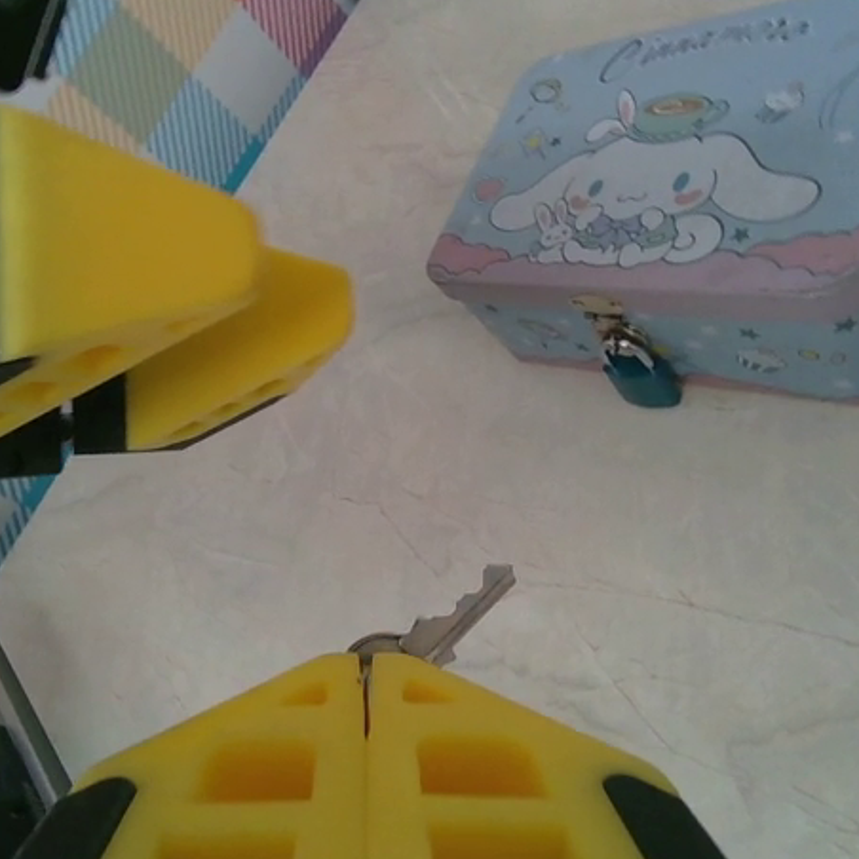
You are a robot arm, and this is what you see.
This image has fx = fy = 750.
From the image, the width of the padlock is estimated at 22 mm.
Measured from the camera, the pale blue rectangular cartoon tin is 253 mm away.
Between the padlock located at (x=639, y=373) and the pale blue rectangular cartoon tin located at (x=719, y=198), the distance is 74 mm.
